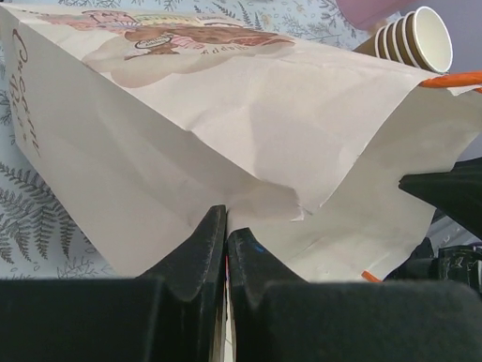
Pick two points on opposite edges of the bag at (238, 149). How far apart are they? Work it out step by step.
Physical size ≈ 31.3 cm
Endpoints: (16, 136), (453, 162)
Size in pixels = √((453 - 16)² + (162 - 136)²) = 438 px
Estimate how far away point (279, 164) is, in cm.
12.4
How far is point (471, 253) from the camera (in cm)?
46.2
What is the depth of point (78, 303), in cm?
3.2
